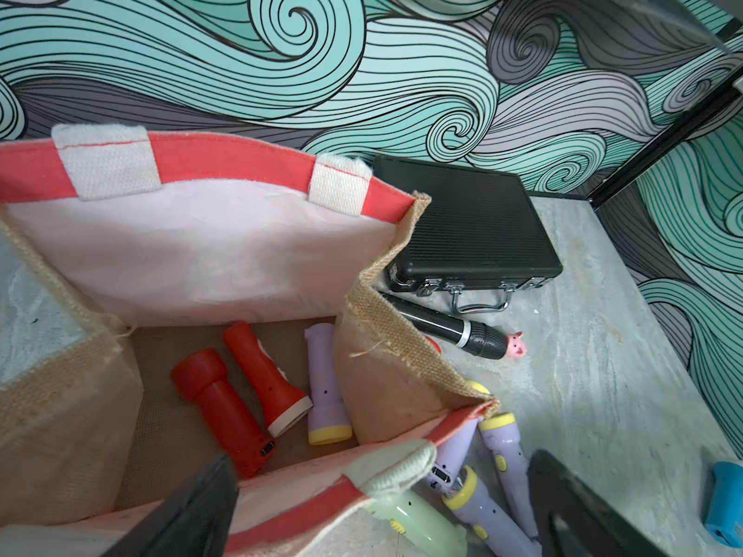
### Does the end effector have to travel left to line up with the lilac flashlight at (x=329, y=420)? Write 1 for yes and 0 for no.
1

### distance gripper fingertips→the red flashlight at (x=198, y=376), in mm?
Something like 270 millimetres.

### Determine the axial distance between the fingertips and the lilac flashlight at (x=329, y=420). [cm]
That'd be 16.1 centimetres.

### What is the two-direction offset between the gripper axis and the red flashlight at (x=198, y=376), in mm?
You'd move 174 millimetres to the left and 120 millimetres down.

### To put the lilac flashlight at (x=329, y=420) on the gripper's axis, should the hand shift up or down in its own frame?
Move down.

